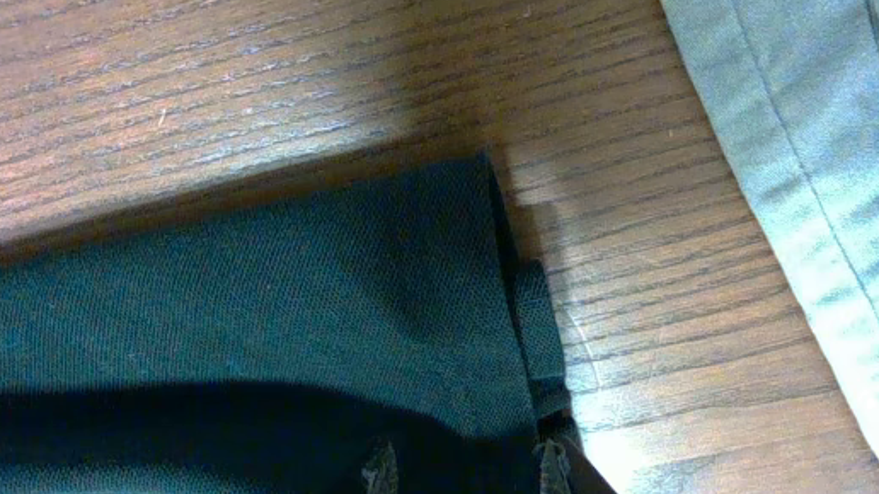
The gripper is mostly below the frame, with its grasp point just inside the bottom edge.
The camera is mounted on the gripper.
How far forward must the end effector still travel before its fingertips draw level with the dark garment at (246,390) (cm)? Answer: 3.9 cm.
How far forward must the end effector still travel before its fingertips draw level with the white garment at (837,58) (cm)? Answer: 4.6 cm.
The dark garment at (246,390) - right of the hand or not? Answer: Nope.
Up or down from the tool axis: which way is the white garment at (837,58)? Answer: Up.
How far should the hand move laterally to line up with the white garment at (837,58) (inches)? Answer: Right by 2.9 in.
